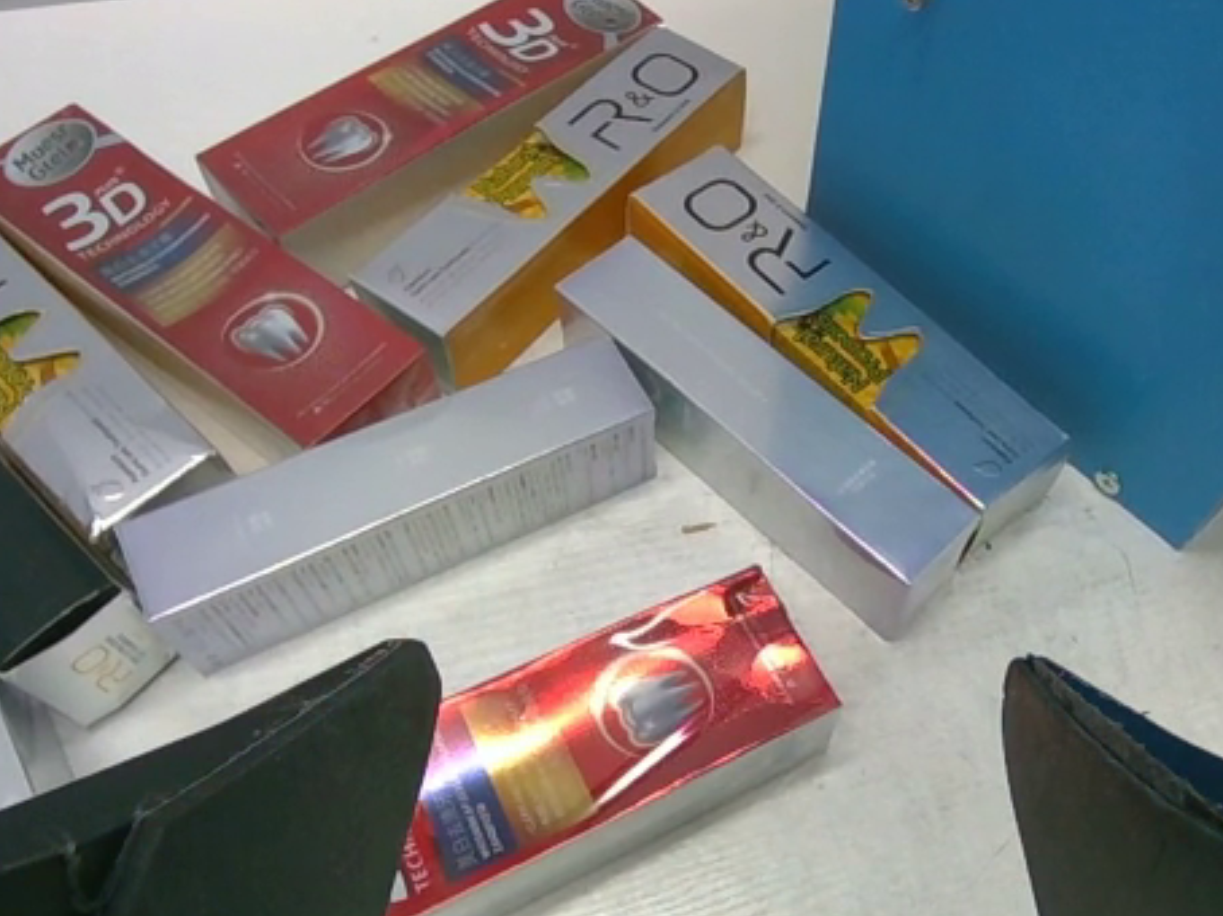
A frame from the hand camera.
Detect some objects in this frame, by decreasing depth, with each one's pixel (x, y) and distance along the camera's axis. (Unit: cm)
1. silver box: [715, 219]; 40.2 cm
2. silver box: [448, 268]; 38.5 cm
3. silver box: [879, 532]; 33.7 cm
4. silver box: [233, 572]; 31.7 cm

